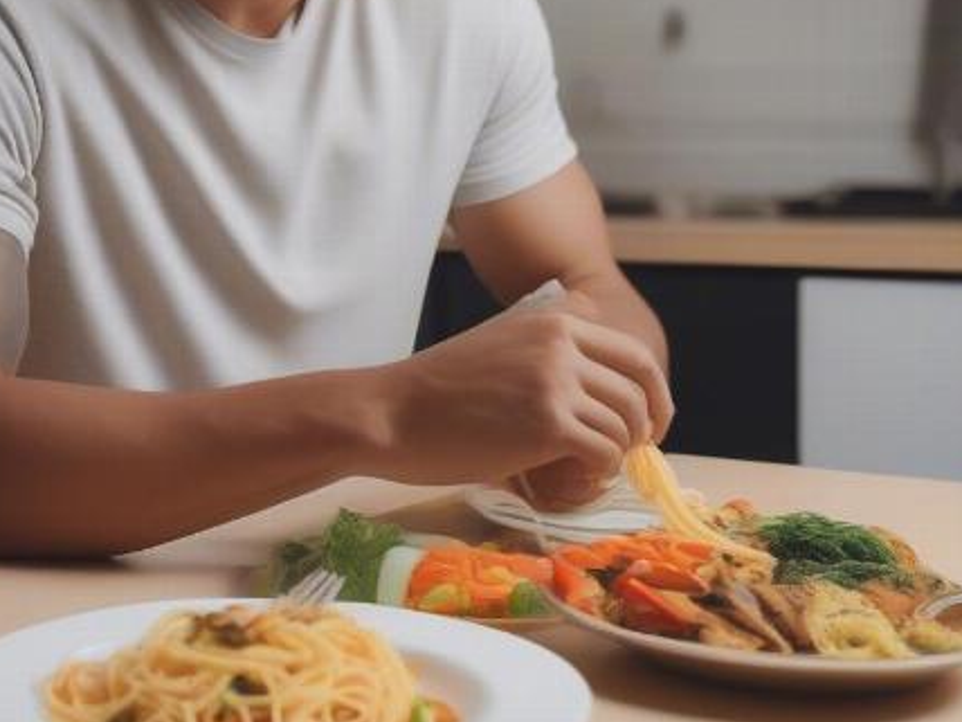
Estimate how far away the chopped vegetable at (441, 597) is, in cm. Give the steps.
Edges: (409, 605), (467, 605)
Real size ≈ 2.9 cm
Size in pixels = 467 − 409 = 58 px
Focal length ≈ 1610 px
Distance from the camera = focal length × real size / size in pixels = 1610 × 2.9 / 58 = 80.5 cm
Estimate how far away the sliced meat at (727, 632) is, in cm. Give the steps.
Edges: (703, 621), (761, 650)
Real size ≈ 2.8 cm
Size in pixels = √((761 − 703)² + (650 − 621)²) = 65 px
Distance from the camera = focal length × real size / size in pixels = 1610 × 2.8 / 65 = 69.4 cm
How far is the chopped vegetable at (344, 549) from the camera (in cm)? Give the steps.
Edges: (280, 545), (398, 545)
Real size ≈ 6.3 cm
Size in pixels = 398 − 280 = 118 px
Distance from the camera = focal length × real size / size in pixels = 1610 × 6.3 / 118 = 86.0 cm
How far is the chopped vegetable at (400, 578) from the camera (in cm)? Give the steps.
Edges: (407, 544), (385, 605)
Real size ≈ 3.4 cm
Size in pixels = √((407 − 385)² + (605 − 544)²) = 65 px
Distance from the camera = focal length × real size / size in pixels = 1610 × 3.4 / 65 = 84.2 cm
